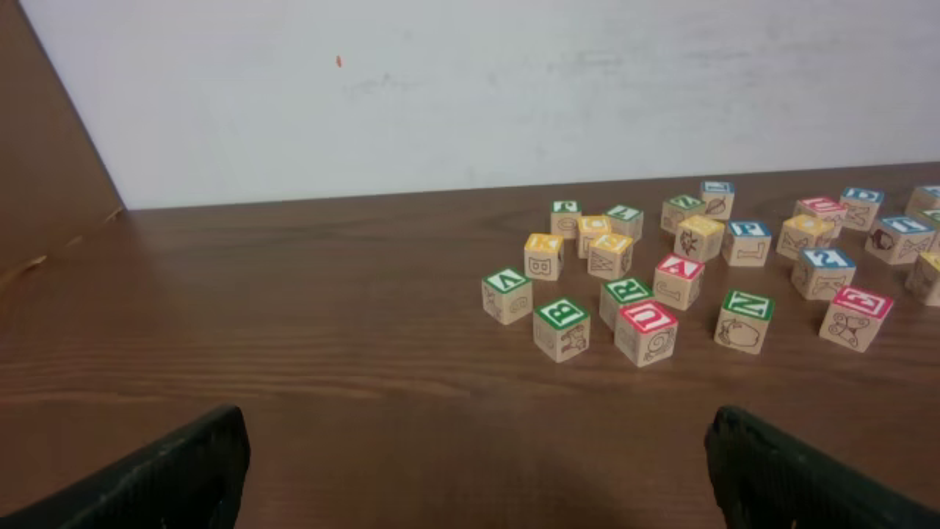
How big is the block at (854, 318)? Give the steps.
True size ≈ 4.0 cm
Opposite edges: (845, 345), (865, 291)
Size in pixels = √((865 - 845)² + (345 - 291)²) = 58 px
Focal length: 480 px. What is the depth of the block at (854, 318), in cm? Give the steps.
Distance = focal length · true size / size in pixels = 480 · 4.0 / 58 = 33.1 cm
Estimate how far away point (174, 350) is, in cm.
38.7
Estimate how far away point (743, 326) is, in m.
0.32
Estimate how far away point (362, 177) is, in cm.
62.3
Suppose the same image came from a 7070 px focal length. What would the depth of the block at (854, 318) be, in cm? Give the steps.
Distance = focal length · true size / size in pixels = 7070 · 4.0 / 58 = 487.6 cm
